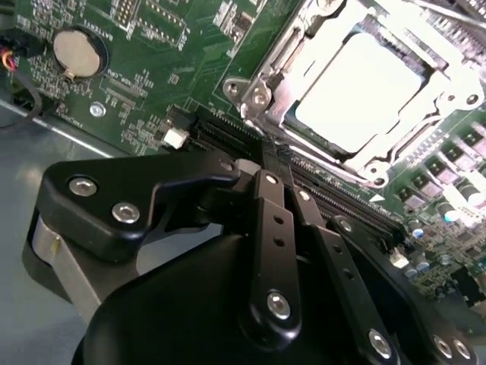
Tell me the distance between the camera and the cpu cover. In cm, please.
Answer: 13.2cm.
Before the grasp: does the coin cell battery fit within a 3.7cm grip aperture? True or false?
Answer: True.
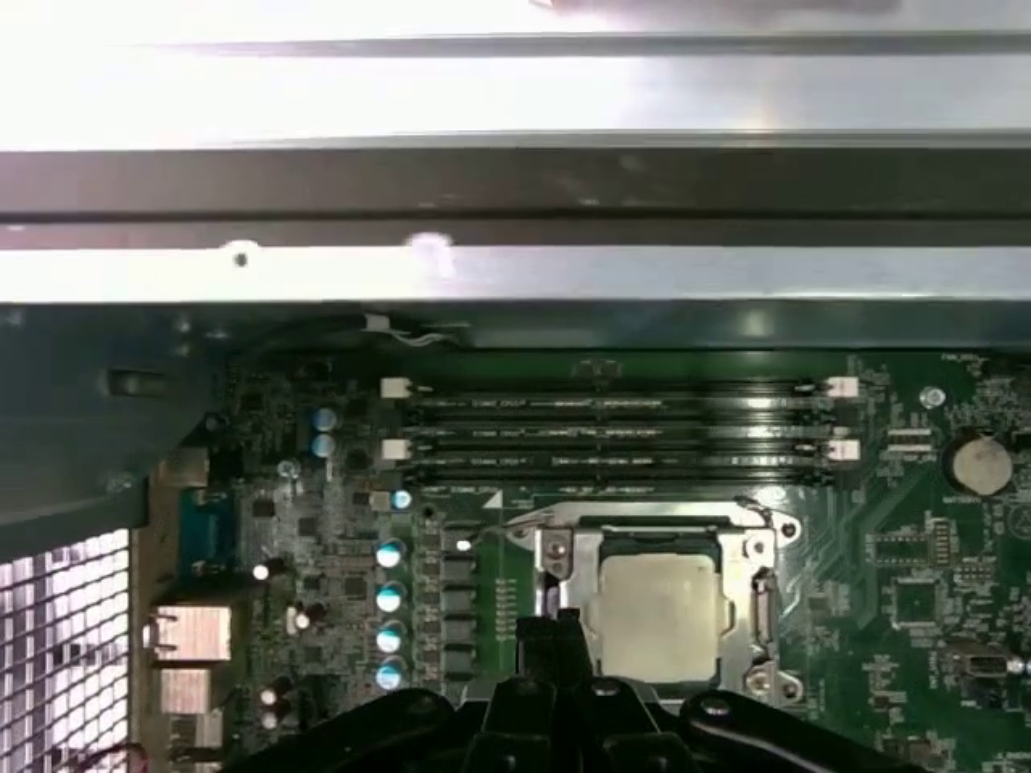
Tell me the distance between the camera and the coin battery. In cm, please.
Answer: 21.8cm.
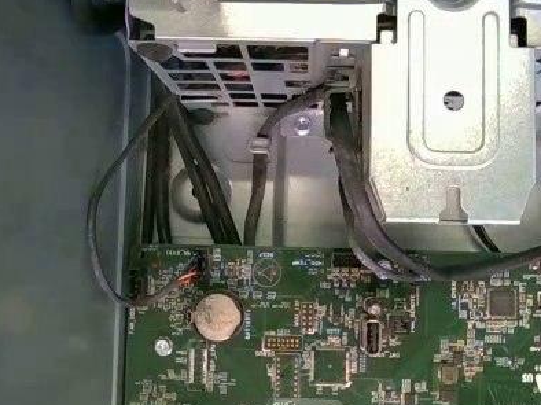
Tell me the distance between the camera and the metal drive cage. In cm, please.
Answer: 15.8cm.
